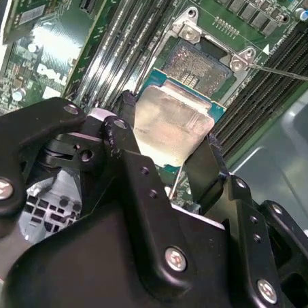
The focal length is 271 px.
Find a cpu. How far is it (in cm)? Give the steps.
Position in the image: (173, 124)
Edges: (135, 104), (201, 141)
Size in pixels = √((201 - 135)² + (141 - 104)²) = 76 px
Actual size ≈ 4.2 cm
Depth = focal length × actual size / size in pixels = 271 × 4.2 / 76 = 15.0 cm
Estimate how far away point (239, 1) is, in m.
0.18
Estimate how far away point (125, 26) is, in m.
0.20
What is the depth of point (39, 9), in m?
0.16
